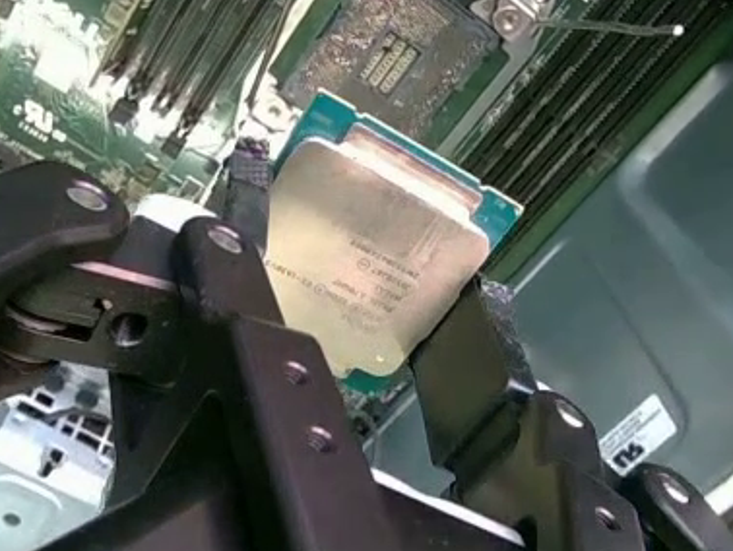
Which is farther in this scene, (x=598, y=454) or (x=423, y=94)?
(x=423, y=94)

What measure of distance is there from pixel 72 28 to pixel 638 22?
0.191 m

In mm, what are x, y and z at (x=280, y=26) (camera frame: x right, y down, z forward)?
(-29, -84, 261)

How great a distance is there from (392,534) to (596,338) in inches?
7.59

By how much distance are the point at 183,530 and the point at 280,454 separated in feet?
0.037

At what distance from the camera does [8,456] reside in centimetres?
24.4

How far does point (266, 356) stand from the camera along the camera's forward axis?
0.279 ft

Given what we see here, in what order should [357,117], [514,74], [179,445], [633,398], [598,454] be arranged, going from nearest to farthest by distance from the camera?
[179,445], [598,454], [357,117], [633,398], [514,74]

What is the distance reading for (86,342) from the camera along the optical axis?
100 millimetres

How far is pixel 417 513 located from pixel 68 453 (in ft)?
0.644

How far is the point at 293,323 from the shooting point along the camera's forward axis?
0.496 ft

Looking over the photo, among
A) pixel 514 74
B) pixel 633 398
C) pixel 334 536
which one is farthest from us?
pixel 514 74

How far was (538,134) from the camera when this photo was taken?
0.922 ft

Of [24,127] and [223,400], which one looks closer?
[223,400]

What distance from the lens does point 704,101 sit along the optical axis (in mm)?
276

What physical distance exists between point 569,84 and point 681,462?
13.8 cm

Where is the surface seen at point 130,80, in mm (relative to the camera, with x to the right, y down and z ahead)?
(-81, -67, 262)

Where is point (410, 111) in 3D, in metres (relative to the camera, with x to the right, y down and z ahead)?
(0.015, -0.058, 0.276)

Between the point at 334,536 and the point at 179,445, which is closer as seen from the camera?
the point at 334,536

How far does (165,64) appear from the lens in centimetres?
26.3

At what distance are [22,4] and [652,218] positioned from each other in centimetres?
22.3

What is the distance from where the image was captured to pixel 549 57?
10.66 inches

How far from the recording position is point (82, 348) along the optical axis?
100 mm
